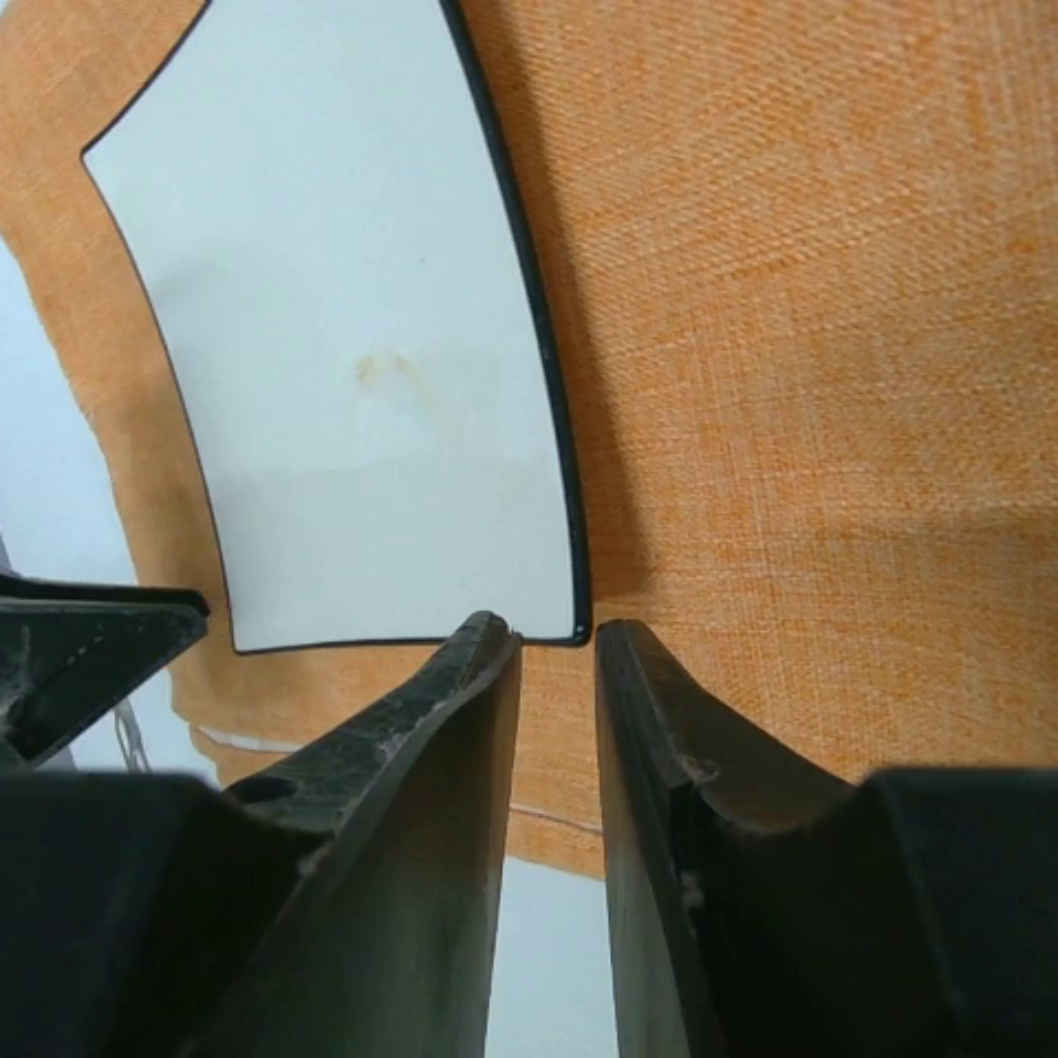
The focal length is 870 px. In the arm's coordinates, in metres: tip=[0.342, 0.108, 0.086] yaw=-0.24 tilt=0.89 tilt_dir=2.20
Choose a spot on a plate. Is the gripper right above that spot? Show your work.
Plate: pixel (355, 331)
Spot straight below the gripper: (764, 530)
Gap right in the image ≈ -0.149 m
Gap up in the image ≈ 0.032 m
Image right, in the arm's axes = (cos(yaw), sin(yaw)) = (cos(-0.24), sin(-0.24)) = (0.971, -0.238)
Image up, in the arm's axes = (-sin(yaw), cos(yaw)) = (0.238, 0.971)
Move = gap right * image right + gap up * image up = -0.149 * (0.971, -0.238) + 0.032 * (0.238, 0.971) = (-0.137, 0.067) m
Target = tip + move = (0.342, 0.108) + (-0.137, 0.067) = (0.205, 0.175) m
Length of the move = sqrt((-0.137)^2 + 0.067^2) = 0.153 m
Lined up (within 0.02 m)? 0.153 >= 0.02, so no
